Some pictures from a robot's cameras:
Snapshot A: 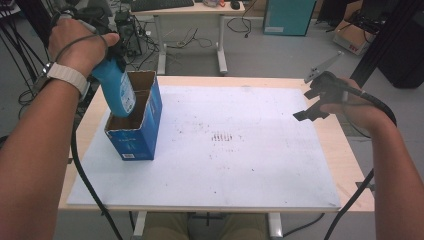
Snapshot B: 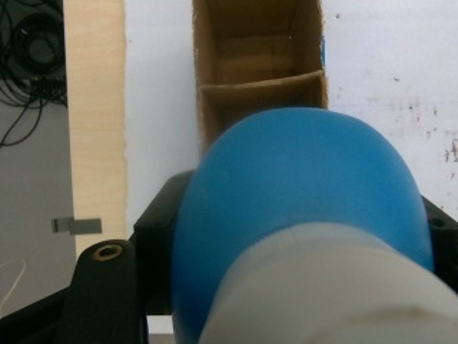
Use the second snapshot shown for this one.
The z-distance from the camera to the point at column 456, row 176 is 38.1 cm.
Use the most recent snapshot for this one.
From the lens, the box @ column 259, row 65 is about 39.5 cm away.
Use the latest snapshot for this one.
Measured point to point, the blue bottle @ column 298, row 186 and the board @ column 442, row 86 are 41.2 cm apart.
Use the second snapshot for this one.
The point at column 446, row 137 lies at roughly 38.0 cm from the camera.
